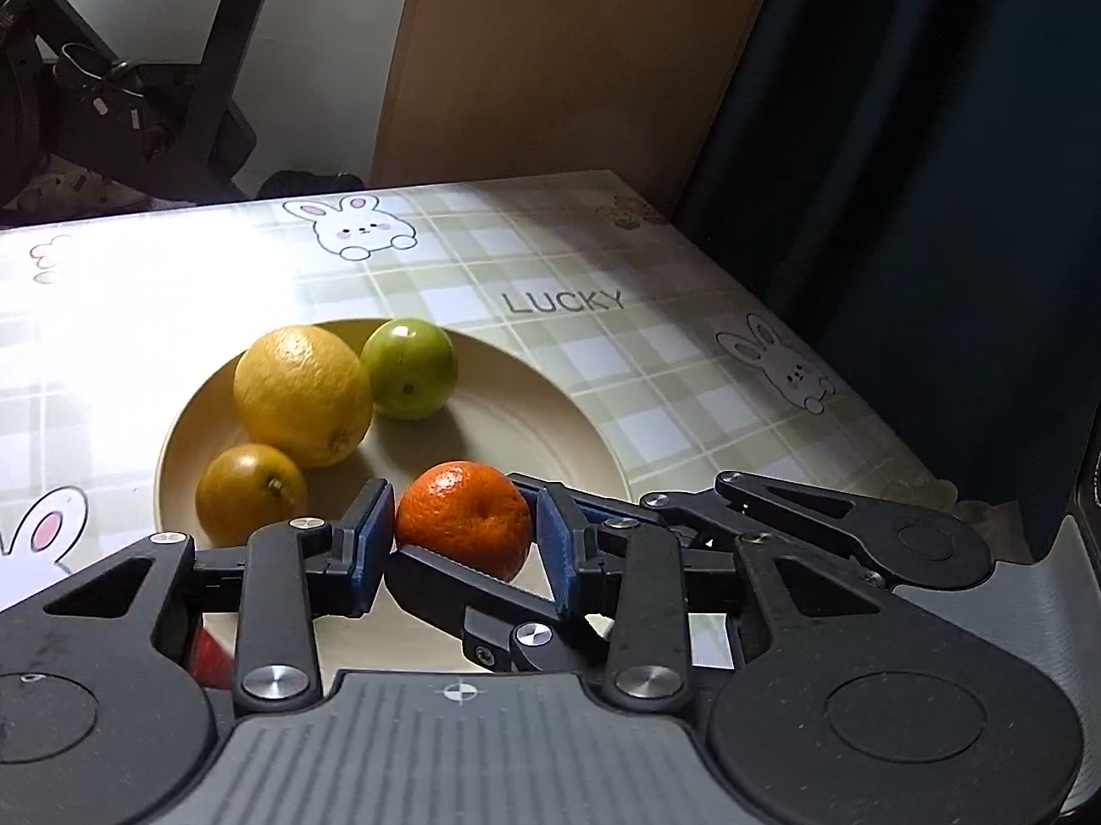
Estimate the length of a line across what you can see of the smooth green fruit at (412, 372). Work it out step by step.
True size ~ 4.7 cm
Opposite edges: (397, 318), (425, 418)
Size in the image = sqrt((425 - 397)**2 + (418 - 318)**2) = 104 px
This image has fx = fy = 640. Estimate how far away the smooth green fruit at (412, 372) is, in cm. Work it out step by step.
Distance from the camera = focal length * true size / size in the image = 640 * 4.7 / 104 = 28.9 cm
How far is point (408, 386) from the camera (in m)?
0.278
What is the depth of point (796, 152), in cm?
50.1
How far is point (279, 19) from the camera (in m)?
1.086
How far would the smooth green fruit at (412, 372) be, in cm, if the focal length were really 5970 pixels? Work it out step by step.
Distance from the camera = focal length * true size / size in the image = 5970 * 4.7 / 104 = 269.8 cm
